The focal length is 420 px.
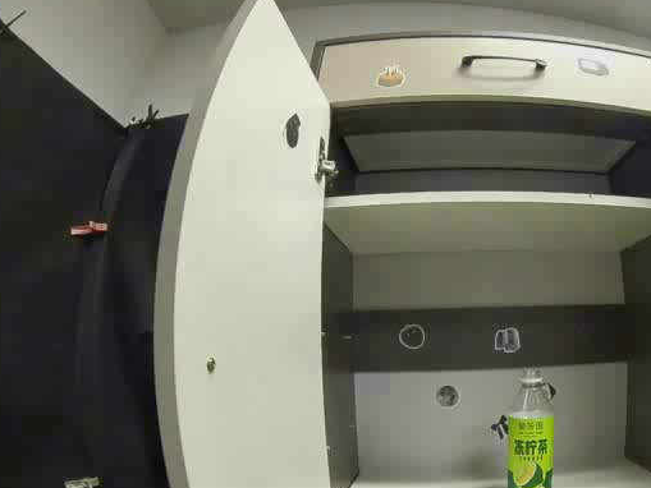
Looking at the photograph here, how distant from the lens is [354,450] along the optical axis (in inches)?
24.13

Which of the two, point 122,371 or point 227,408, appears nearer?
point 227,408

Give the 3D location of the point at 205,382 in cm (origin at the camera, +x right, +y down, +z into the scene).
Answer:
(-7.2, 8.4, 21.4)

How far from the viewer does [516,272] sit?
2.217 ft

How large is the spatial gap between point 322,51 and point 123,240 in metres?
0.775

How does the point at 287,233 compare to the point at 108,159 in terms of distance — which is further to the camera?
the point at 108,159

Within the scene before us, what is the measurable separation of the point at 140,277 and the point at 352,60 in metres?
0.869

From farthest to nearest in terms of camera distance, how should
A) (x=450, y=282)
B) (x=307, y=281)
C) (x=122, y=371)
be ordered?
1. (x=122, y=371)
2. (x=450, y=282)
3. (x=307, y=281)

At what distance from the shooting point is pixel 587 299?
0.626 metres

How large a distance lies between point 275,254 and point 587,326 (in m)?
0.592

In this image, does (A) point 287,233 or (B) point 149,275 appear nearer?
(A) point 287,233

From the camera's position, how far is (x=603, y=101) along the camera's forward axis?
1.498 ft

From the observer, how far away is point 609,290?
24.42 inches

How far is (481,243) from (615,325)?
0.314 metres

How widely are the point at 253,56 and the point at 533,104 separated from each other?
39.2 centimetres

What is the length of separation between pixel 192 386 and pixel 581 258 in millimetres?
711

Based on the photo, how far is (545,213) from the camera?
499 millimetres

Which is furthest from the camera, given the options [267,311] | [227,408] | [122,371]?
[122,371]

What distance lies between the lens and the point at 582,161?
2.082 ft

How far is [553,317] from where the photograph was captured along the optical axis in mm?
633

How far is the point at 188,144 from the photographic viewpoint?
23.1 cm

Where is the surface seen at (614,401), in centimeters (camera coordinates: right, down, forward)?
(51.9, 31.0, 55.1)

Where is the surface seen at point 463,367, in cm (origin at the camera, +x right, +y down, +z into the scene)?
(23.6, 24.0, 64.5)
